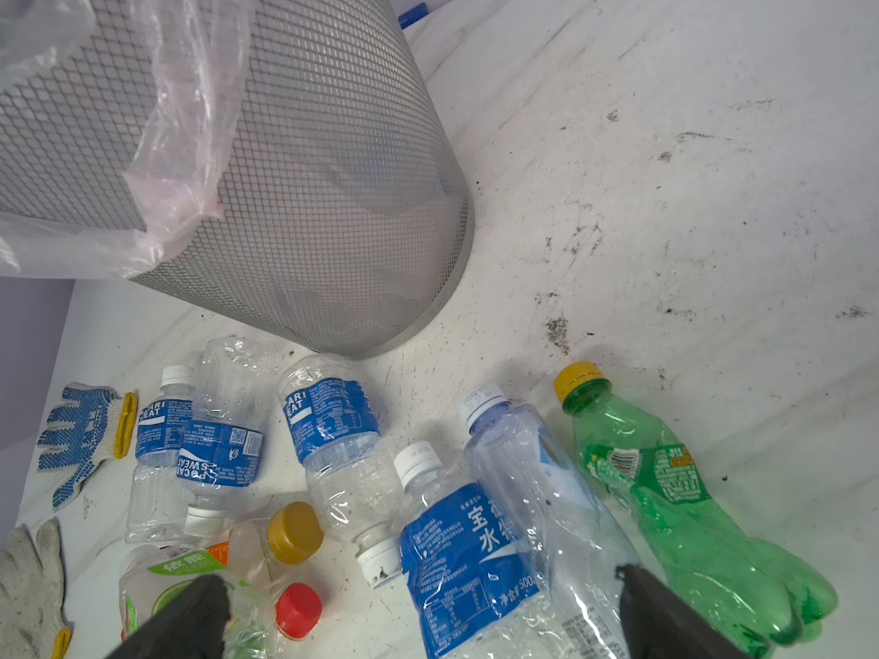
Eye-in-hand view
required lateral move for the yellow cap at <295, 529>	left
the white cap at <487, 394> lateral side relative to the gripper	right
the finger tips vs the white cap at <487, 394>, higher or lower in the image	lower
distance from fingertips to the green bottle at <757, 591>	15.5 cm
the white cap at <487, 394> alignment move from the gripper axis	4.8 cm right and 5.4 cm down
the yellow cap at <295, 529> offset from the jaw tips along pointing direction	15.9 cm
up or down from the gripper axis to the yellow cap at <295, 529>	down
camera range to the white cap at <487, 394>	26.9 cm
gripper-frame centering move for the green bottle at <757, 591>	13.5 cm right and 6.2 cm down
